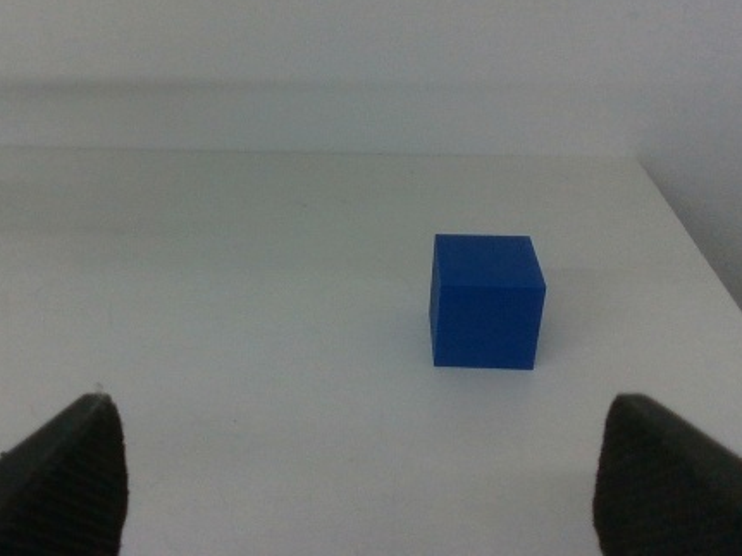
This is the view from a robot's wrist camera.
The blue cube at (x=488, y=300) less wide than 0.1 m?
yes
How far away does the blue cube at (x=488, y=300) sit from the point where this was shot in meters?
0.367 m, roughly.
